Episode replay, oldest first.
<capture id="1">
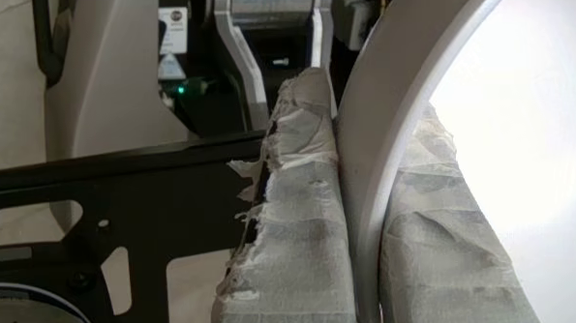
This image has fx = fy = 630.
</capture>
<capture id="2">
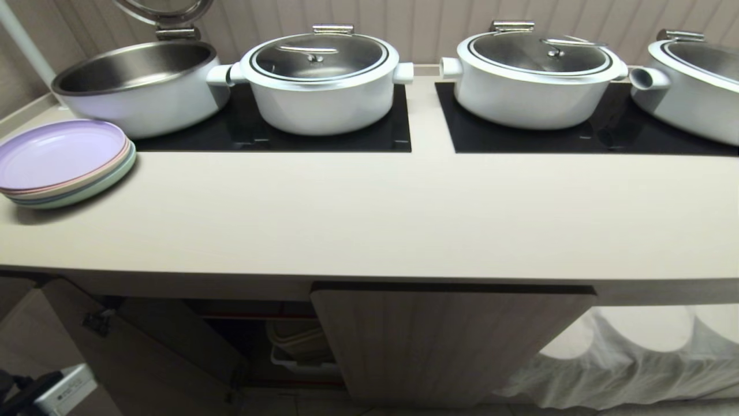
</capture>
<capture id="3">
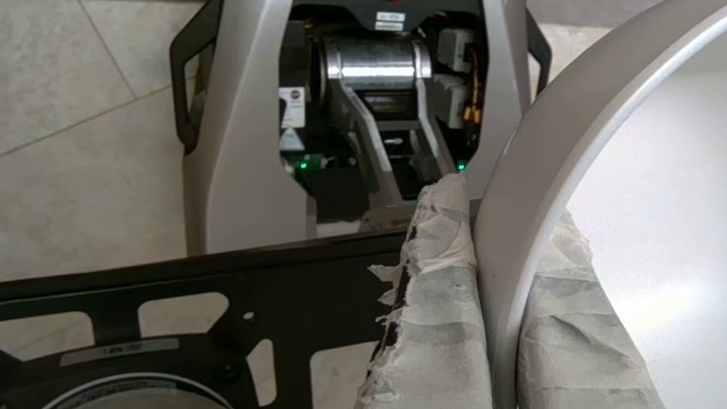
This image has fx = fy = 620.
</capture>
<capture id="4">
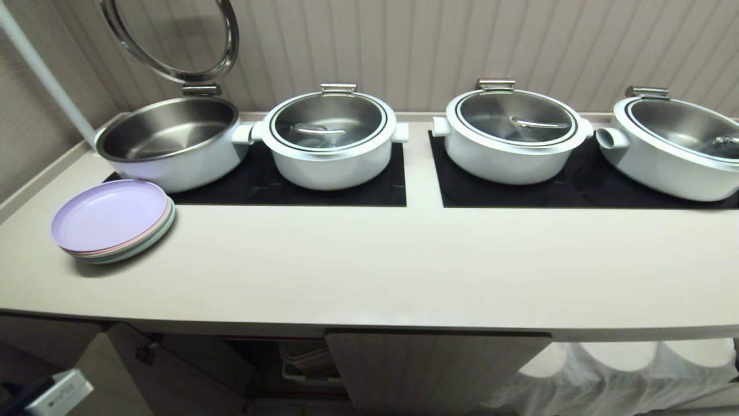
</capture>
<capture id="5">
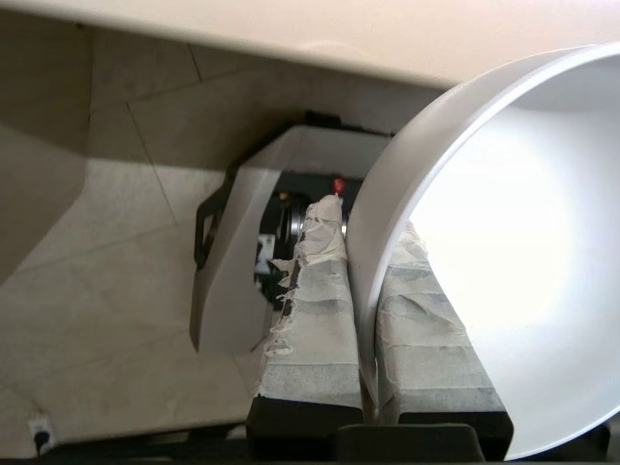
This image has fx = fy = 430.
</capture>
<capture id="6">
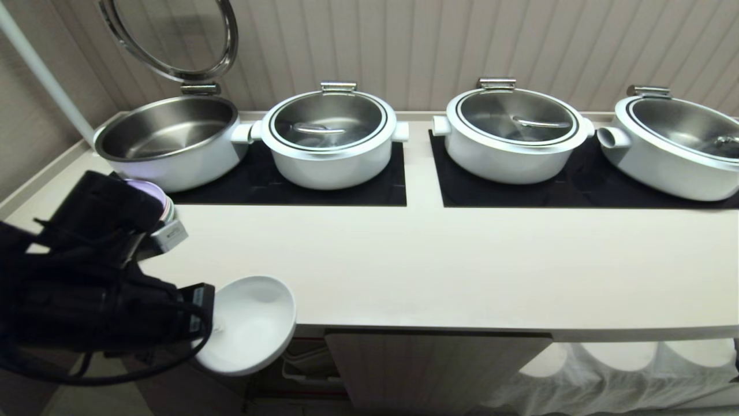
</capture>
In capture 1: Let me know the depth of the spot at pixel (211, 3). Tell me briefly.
77 cm.
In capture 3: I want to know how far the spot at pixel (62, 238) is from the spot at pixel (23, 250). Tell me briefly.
They're about 6 cm apart.
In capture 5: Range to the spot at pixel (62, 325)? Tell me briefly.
It's about 119 cm away.
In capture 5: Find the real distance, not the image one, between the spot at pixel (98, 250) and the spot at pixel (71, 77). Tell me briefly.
approx 46 cm
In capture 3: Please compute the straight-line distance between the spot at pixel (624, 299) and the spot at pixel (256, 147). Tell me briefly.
It comes to 77 cm.
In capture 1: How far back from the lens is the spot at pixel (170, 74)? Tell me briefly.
It's about 79 cm away.
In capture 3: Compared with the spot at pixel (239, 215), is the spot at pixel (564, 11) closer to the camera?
No
